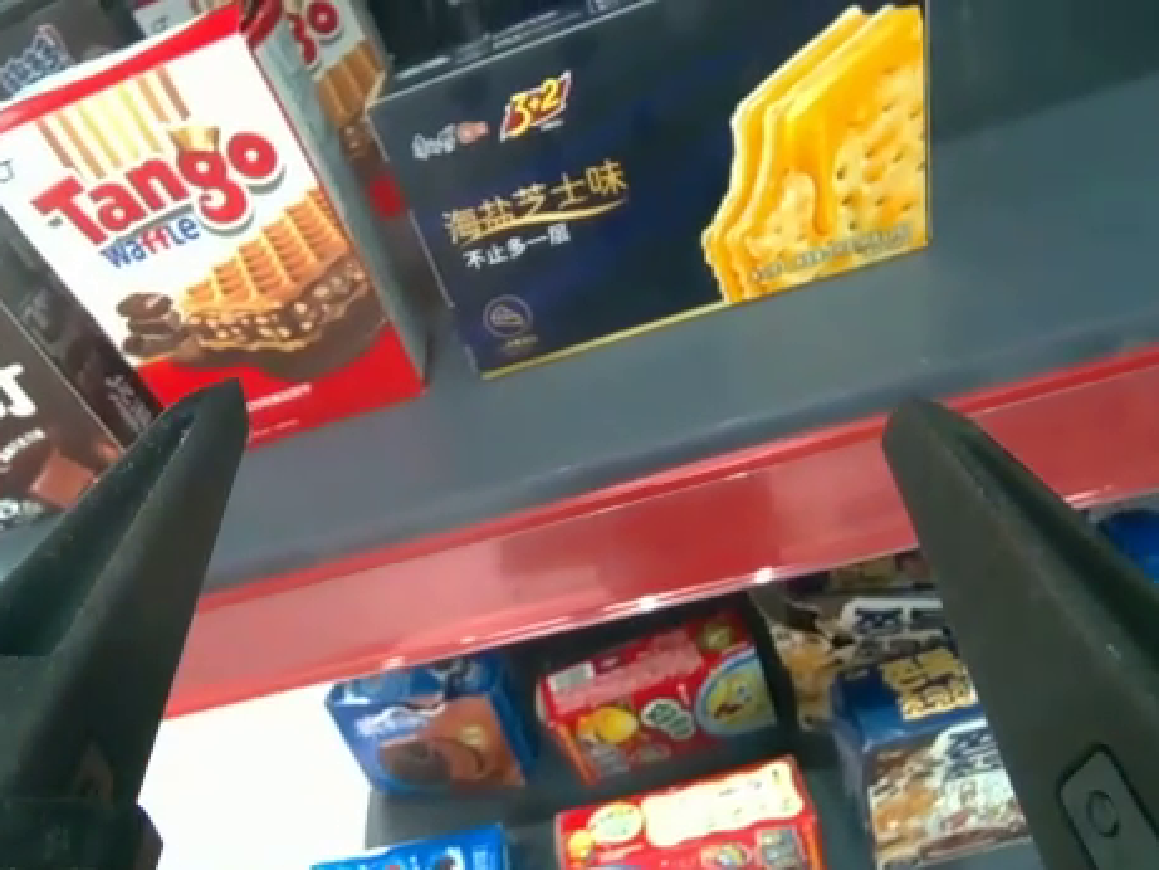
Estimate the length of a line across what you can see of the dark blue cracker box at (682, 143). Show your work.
Real size ≈ 15.6 cm
Edge pixels: (415, 220), (923, 75)
Apparent size = √((923 − 415)² + (220 − 75)²) = 528 px
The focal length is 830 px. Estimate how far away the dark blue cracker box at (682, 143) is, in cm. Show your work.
Depth = focal length × real size ÷ apparent size = 830 × 15.6 ÷ 528 = 24.5 cm
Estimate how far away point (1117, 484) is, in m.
0.227
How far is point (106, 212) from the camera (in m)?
0.256
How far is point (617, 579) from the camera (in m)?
0.251
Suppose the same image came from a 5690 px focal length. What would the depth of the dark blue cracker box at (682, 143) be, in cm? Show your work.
Depth = focal length × real size ÷ apparent size = 5690 × 15.6 ÷ 528 = 168.1 cm
